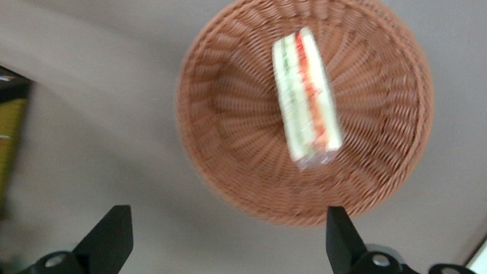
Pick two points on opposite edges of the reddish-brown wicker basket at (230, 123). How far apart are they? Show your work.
Physical size ≈ 29.3 cm
Edges: (180, 132), (429, 71)
Size in the image = √((429 − 180)² + (132 − 71)²) = 256 px
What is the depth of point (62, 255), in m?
0.108
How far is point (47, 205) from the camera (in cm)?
51.7
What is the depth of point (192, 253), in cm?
51.3
